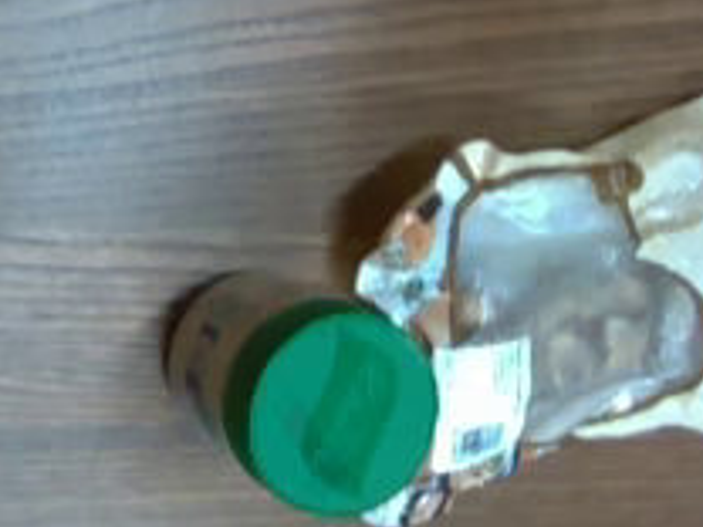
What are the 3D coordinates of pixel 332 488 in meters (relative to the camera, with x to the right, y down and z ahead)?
(-0.007, 0.069, 0.348)

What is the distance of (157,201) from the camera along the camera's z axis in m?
0.396

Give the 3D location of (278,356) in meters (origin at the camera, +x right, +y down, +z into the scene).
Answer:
(-0.023, 0.028, 0.338)

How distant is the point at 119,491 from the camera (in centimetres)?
40.6

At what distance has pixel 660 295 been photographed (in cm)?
46.9

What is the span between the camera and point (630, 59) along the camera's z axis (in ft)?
1.582

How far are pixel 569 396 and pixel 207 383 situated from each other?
16.0 cm

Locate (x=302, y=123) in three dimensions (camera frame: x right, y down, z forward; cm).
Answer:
(-2.0, -5.3, 41.8)

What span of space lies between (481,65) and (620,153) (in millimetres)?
69

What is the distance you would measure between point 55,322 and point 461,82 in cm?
18.6

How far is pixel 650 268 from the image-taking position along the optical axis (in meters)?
0.465

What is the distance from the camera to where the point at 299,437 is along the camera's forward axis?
0.342m

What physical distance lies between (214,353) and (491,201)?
13.0cm

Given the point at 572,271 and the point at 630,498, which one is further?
the point at 630,498

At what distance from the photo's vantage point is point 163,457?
0.412m

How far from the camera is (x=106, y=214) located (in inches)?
15.29

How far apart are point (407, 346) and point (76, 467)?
13.5 centimetres

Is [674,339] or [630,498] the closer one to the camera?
[674,339]

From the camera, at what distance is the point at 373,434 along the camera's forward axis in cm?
35.2

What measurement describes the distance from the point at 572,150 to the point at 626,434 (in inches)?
5.03
